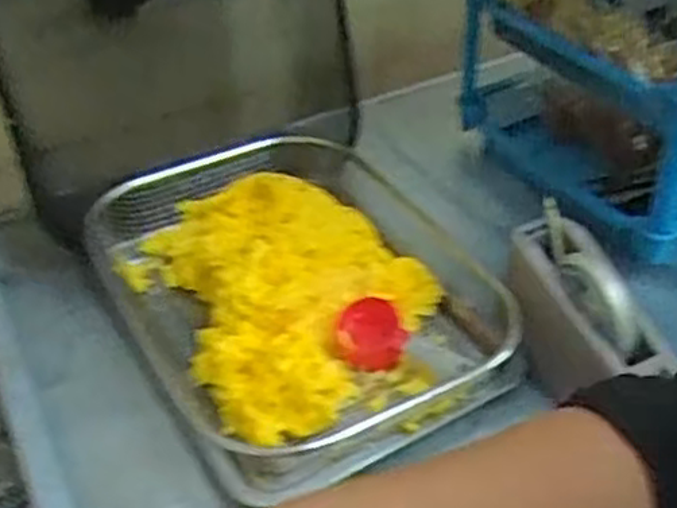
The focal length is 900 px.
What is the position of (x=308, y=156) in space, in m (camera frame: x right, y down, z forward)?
(-0.030, -0.098, 0.910)

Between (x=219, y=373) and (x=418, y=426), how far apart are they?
0.544 feet

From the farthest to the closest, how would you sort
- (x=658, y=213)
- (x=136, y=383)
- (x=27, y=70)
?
(x=27, y=70)
(x=658, y=213)
(x=136, y=383)

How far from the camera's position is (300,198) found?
0.858 m

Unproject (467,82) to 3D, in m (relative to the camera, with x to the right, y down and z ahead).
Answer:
(0.172, -0.228, 1.191)

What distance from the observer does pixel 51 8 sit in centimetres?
91.8

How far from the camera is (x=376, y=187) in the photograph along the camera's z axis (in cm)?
88.3

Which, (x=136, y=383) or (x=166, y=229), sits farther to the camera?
(x=166, y=229)

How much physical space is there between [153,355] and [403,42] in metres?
0.958

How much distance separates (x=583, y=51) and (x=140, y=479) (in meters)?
0.527

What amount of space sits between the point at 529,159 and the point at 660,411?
2.109ft

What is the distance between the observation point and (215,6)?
3.352ft

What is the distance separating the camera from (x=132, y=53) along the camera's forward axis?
3.329 ft

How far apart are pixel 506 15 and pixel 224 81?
15.26 inches

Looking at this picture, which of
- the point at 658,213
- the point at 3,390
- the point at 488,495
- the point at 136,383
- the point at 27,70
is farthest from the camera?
the point at 27,70

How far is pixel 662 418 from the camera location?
37.1 centimetres

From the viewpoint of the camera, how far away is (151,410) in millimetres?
720

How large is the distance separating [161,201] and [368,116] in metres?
0.295

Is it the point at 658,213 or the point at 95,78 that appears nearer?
the point at 658,213

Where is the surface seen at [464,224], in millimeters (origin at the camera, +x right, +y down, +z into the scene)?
(131, -31, 929)

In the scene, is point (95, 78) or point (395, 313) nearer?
point (395, 313)

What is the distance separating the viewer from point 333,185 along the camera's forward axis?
908 mm

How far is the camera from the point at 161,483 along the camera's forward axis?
0.664m
